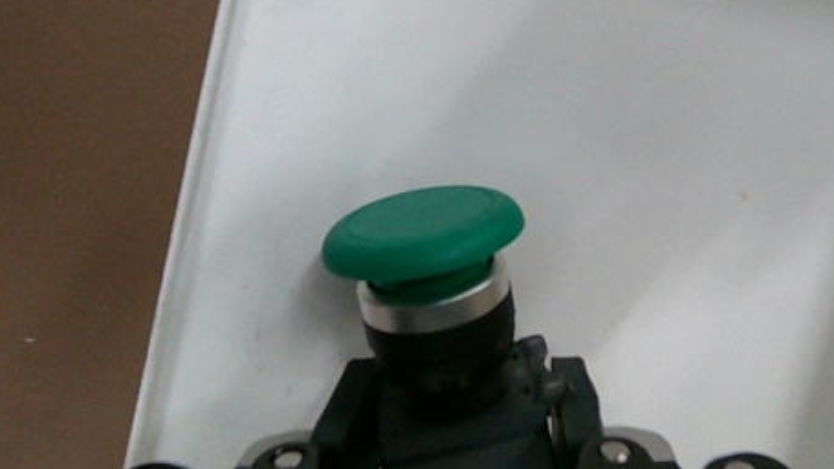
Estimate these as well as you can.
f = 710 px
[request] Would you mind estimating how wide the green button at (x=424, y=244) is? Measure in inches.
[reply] around 1.4in
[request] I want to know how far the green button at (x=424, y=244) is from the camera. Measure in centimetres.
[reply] around 12.5cm
